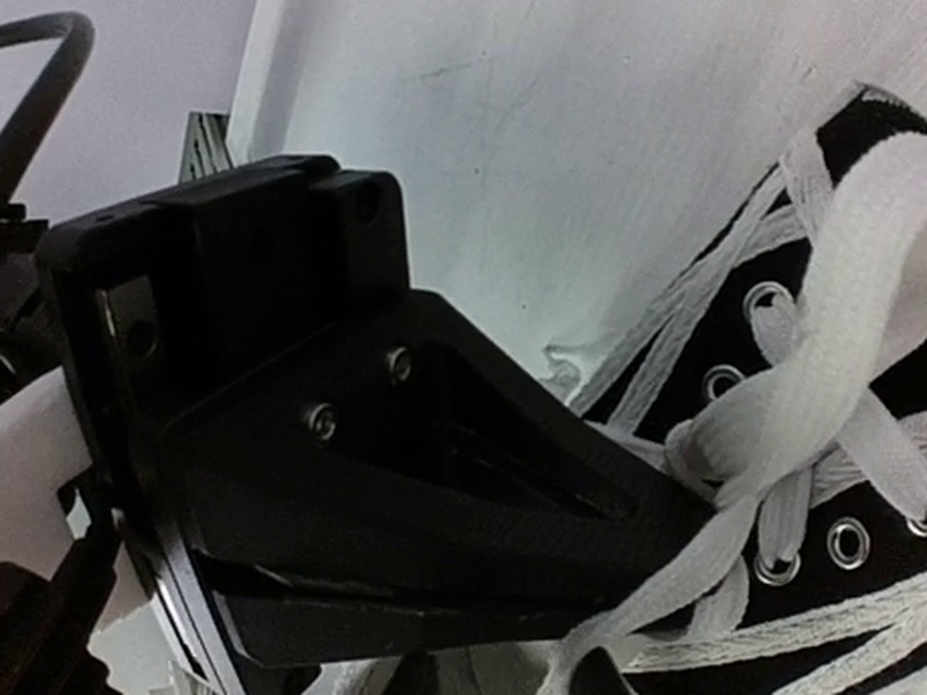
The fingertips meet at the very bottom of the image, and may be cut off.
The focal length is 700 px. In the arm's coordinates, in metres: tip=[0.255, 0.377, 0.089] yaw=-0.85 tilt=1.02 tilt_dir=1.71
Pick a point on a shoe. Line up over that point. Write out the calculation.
Shoe: at (911, 426)
Going straight down, the gripper lands at: (630, 632)
Error right in the picture ≈ 0.038 m
Error up in the picture ≈ 0.036 m
Picture right, in the arm's axes = (cos(yaw), sin(yaw)) = (cos(-0.85), sin(-0.85)) = (0.660, -0.751)
Picture up, in the arm's axes = (-sin(yaw), cos(yaw)) = (0.751, 0.660)
Move = error right · picture right + error up · picture up = 0.038 · (0.660, -0.751) + 0.036 · (0.751, 0.660) = (0.052, -0.005) m
Target = tip + move = (0.255, 0.377) + (0.052, -0.005) = (0.307, 0.372) m
Length of the move = √(0.052² + (-0.005)²) = 0.052 m
Already lined up (within 0.02 m)? 0.052 ≥ 0.02, so no
